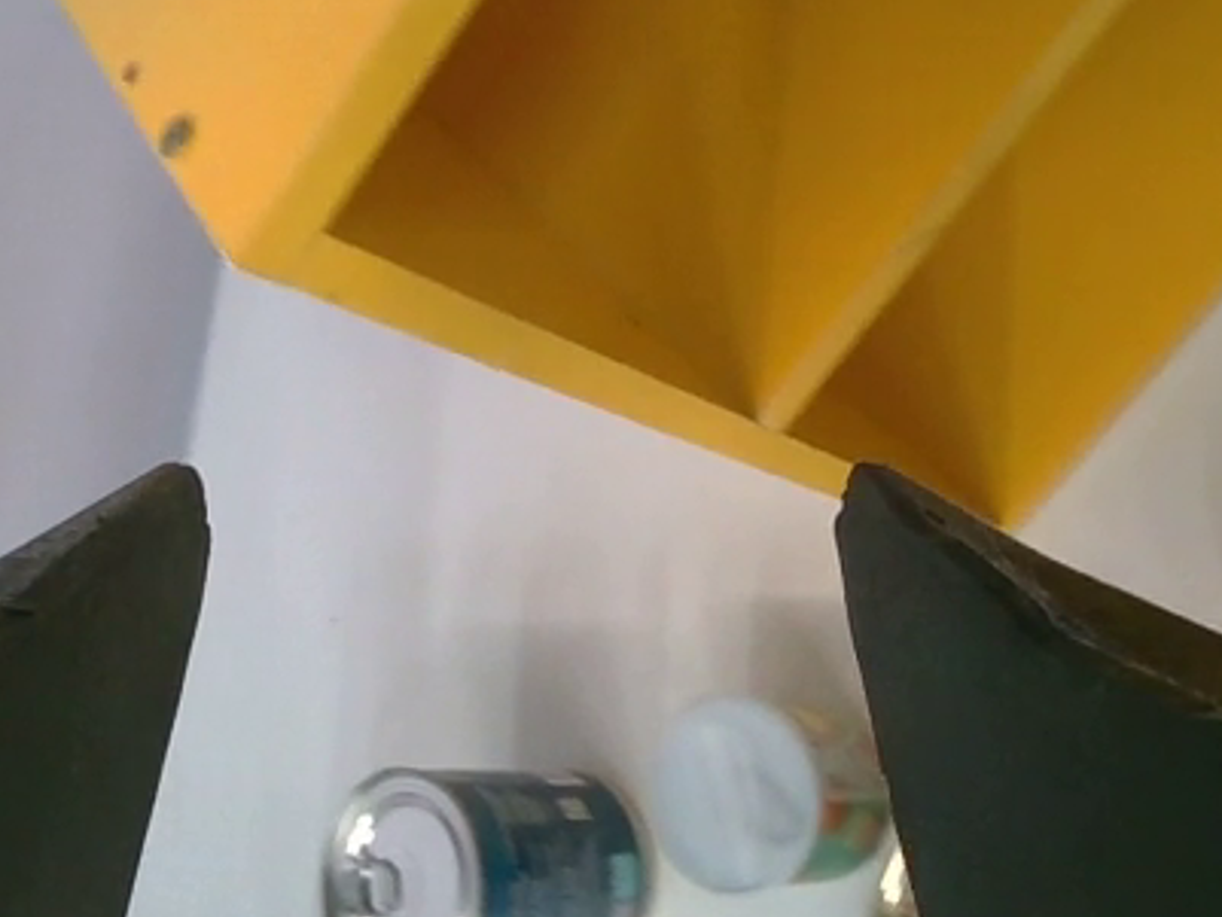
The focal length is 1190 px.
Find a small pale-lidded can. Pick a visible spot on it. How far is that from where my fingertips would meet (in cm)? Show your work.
Where the fingertips would meet: at (519, 487), depth ≈ 14.9 cm
Small pale-lidded can: at (772, 796), depth ≈ 40.8 cm
Forward = object depth - fingertip depth = 40.8 - 14.9 = 25.9 cm
Right of the fingertips ≈ 8.4 cm
Down from the fingertips ≈ 13.6 cm
Straight-line distance = √(forward² + right² + down²) = √(25.9² + 8.4² + 13.6²) = 30.4 cm
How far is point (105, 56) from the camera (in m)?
0.255
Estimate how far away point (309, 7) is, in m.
0.204
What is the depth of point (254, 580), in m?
0.738
